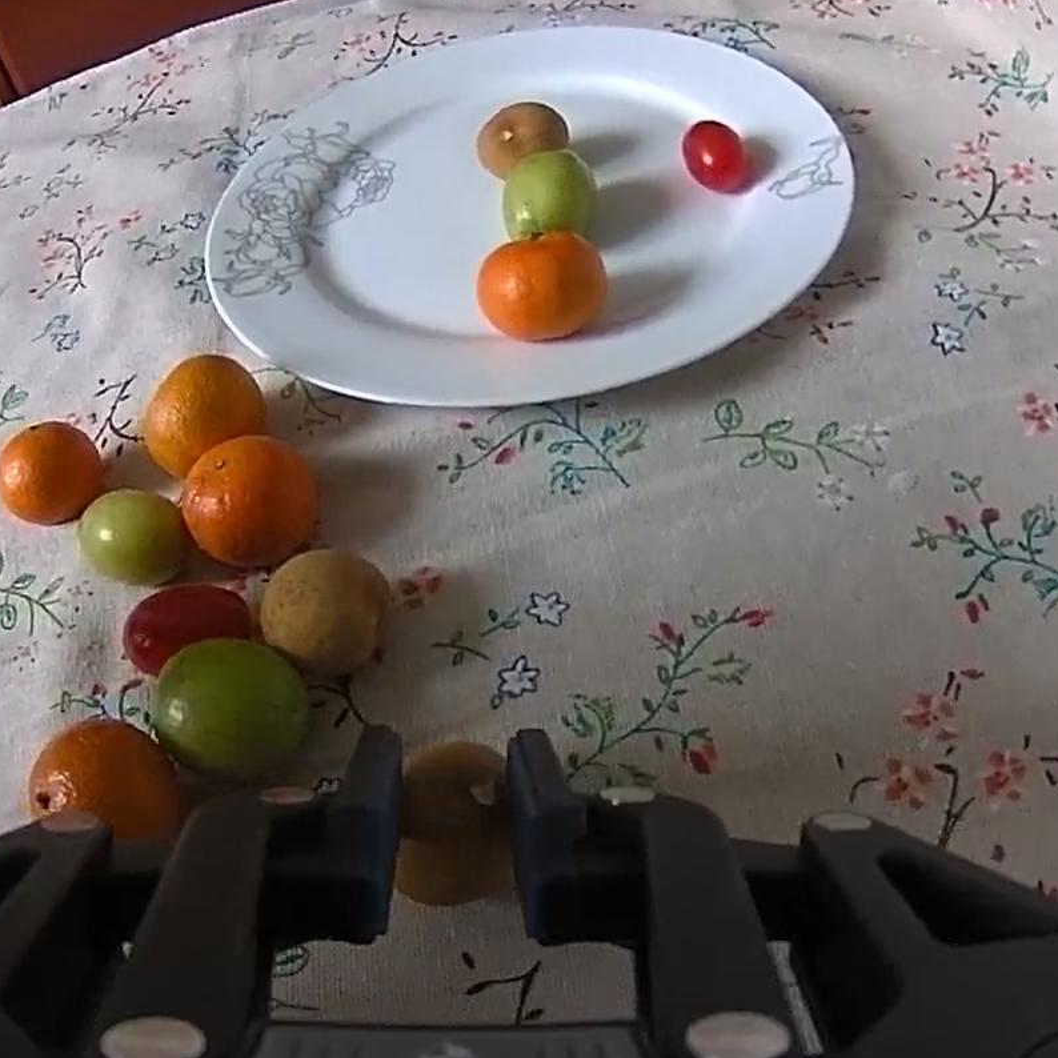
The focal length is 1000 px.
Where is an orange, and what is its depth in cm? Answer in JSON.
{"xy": [541, 287], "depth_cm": 24.4}
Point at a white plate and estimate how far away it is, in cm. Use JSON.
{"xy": [357, 227], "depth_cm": 31.6}
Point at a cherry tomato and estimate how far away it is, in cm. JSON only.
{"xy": [172, 618], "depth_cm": 21.7}
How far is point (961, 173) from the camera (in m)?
0.28
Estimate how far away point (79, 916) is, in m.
0.08
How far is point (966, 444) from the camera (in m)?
0.22
